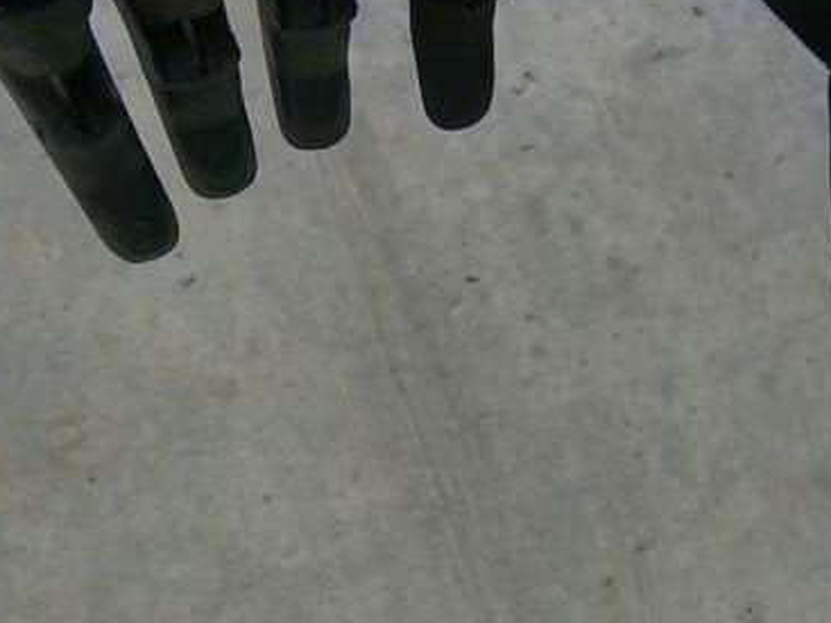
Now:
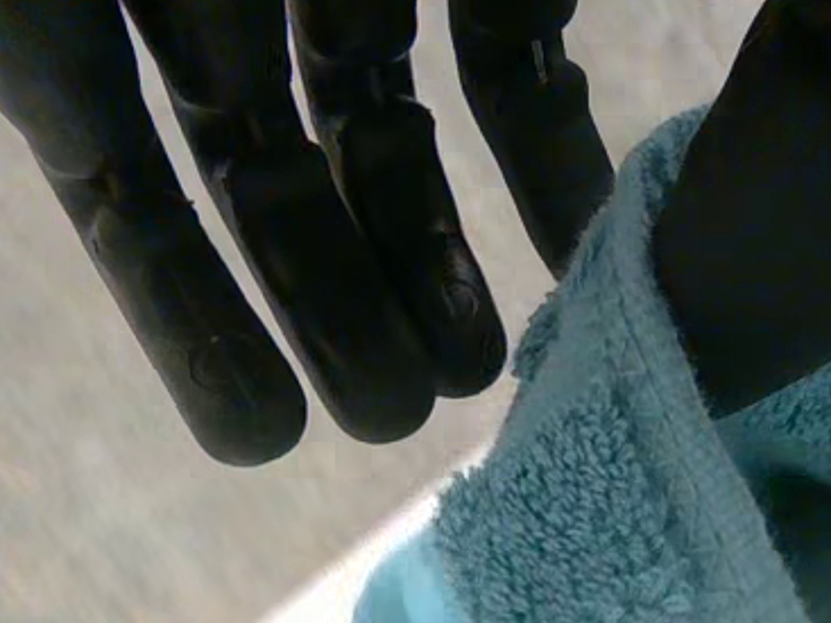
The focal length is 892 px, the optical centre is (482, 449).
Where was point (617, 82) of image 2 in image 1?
[551, 608]
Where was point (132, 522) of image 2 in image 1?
out of view
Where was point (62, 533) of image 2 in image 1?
out of view
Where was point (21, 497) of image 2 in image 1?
out of view
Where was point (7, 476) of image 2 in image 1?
out of view
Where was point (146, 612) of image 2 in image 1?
out of view
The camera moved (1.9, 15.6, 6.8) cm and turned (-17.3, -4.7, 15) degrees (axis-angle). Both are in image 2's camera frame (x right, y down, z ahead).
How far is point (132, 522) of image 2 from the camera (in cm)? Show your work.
In image 1: out of view, so can't triangulate
Depth ≈ 62.9 cm
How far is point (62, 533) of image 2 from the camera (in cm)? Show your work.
In image 1: out of view, so can't triangulate
Depth ≈ 62.0 cm
